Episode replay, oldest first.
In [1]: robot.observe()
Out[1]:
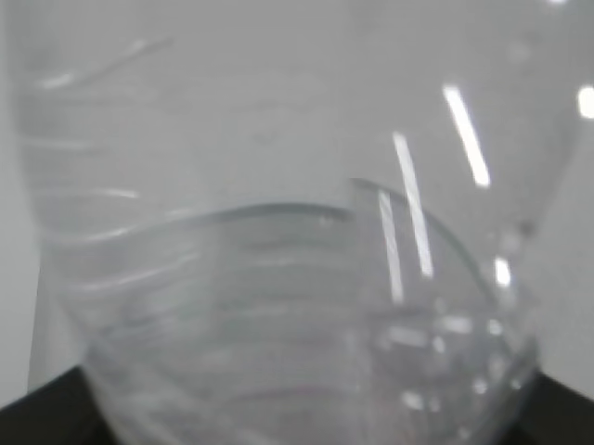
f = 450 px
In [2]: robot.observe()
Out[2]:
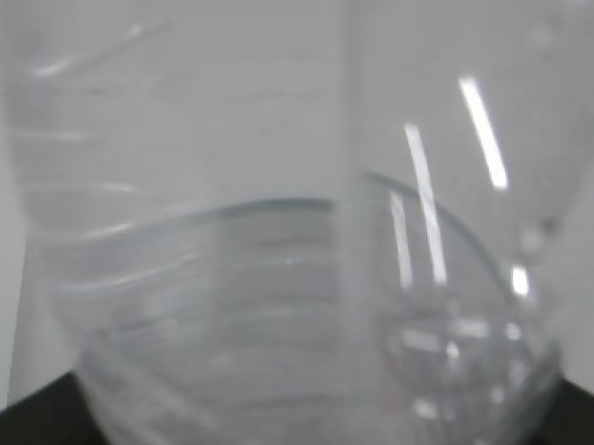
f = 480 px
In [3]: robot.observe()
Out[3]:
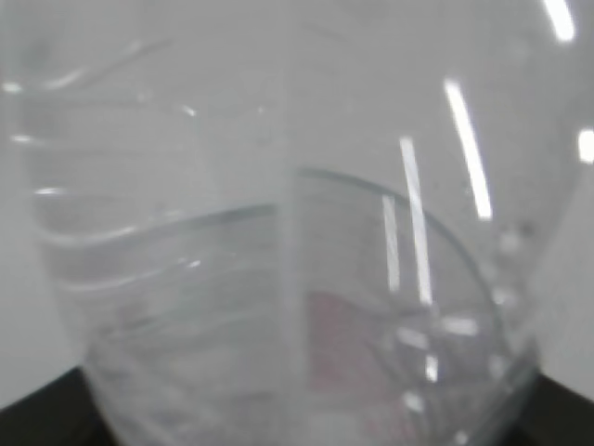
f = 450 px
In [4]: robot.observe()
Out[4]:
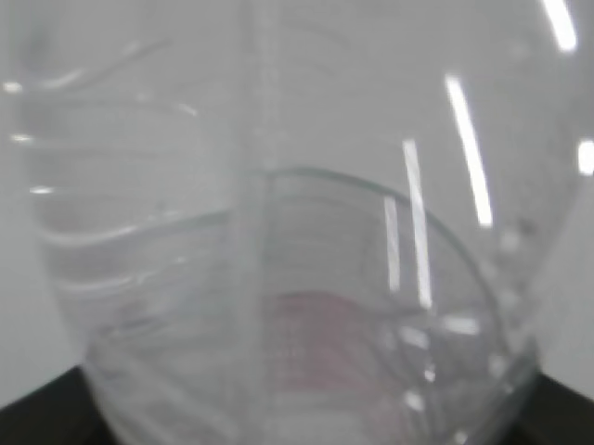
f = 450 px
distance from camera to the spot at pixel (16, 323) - 40.0 centimeters
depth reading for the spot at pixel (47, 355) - 39.4 centimeters
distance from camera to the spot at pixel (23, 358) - 39.2 centimeters
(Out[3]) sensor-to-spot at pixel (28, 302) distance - 39.9 centimeters
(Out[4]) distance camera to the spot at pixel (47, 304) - 40.2 centimeters
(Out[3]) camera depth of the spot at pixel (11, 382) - 37.7 centimeters
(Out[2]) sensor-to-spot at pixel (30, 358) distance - 43.9 centimeters
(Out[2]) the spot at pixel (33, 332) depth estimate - 44.4 centimeters
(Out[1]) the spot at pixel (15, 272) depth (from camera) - 41.9 centimeters
